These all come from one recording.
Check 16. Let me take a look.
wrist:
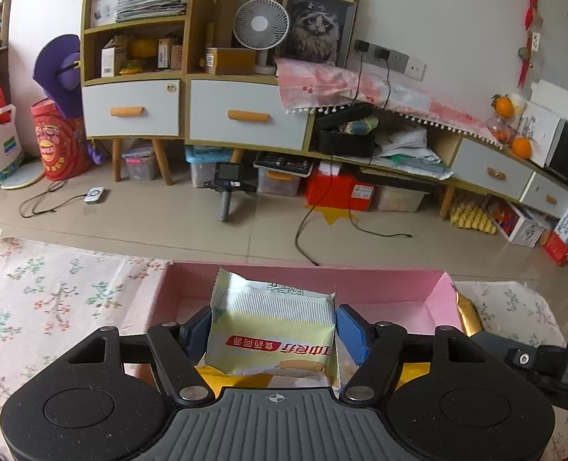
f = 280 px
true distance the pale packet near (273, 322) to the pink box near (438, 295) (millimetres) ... 191
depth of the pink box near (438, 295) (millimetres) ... 243
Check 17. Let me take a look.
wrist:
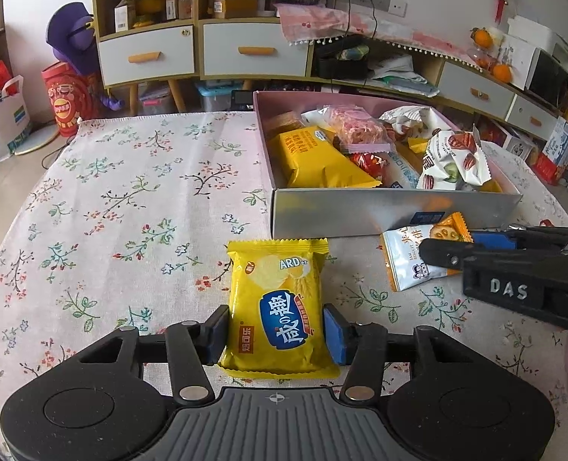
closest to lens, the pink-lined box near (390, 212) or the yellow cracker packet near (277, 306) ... yellow cracker packet
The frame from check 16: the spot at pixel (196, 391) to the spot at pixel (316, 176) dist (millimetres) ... 923
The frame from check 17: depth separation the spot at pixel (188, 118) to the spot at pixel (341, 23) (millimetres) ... 442
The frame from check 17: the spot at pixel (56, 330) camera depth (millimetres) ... 137
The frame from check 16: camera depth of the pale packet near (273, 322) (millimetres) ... 136
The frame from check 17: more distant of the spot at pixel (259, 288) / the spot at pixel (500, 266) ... spot at pixel (259, 288)
